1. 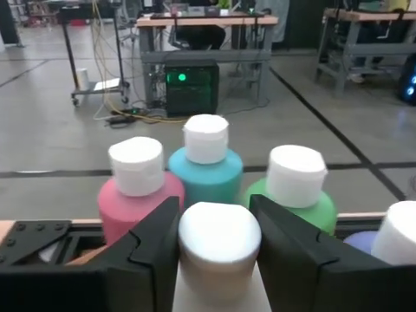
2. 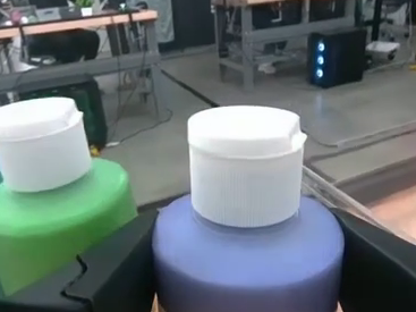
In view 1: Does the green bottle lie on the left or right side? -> right
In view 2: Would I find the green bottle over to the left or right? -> left
